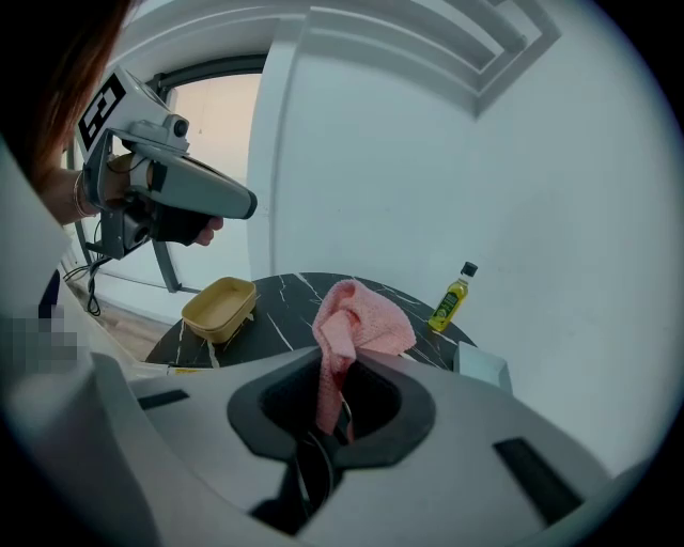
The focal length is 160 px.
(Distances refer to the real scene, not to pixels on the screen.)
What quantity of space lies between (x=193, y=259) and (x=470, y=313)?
5.795ft

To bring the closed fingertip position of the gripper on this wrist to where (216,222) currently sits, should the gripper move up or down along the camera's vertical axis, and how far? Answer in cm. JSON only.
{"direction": "up", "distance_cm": 9.6}

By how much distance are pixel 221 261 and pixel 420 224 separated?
131.2 centimetres

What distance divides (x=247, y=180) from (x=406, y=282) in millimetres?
970

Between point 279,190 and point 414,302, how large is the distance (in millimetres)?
700

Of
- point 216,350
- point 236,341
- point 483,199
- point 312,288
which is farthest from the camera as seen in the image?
point 483,199

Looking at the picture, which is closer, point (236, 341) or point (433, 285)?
point (236, 341)

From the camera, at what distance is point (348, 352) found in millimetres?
89

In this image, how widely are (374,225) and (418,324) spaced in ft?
1.65

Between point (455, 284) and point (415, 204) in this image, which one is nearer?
point (455, 284)

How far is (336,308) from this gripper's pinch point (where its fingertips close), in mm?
27

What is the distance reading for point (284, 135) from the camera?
1.744 feet

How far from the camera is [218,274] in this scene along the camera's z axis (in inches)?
42.25

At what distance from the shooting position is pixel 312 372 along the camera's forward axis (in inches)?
3.29

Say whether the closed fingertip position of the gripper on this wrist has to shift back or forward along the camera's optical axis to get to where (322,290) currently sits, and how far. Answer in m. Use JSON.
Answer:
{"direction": "forward", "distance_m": 0.383}

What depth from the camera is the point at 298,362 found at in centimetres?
7.9

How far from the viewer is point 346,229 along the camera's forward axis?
753 mm

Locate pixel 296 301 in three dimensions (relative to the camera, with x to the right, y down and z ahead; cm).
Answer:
(-11.9, 8.8, 42.5)

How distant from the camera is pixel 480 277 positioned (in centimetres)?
58.4

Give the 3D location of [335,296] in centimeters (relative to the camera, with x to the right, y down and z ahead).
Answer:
(-0.4, 1.9, 11.2)

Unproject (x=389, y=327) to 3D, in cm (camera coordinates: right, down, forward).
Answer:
(3.5, 4.2, 11.0)

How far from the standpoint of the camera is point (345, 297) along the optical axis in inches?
4.38

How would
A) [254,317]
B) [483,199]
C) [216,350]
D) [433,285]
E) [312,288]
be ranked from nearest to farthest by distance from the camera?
[216,350], [254,317], [312,288], [483,199], [433,285]

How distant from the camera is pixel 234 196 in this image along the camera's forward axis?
0.10 m

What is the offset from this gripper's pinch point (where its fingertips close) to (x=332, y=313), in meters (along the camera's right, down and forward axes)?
(0.002, -0.023, 0.001)

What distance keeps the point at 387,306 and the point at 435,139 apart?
896 mm

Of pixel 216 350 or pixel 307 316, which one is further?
pixel 307 316
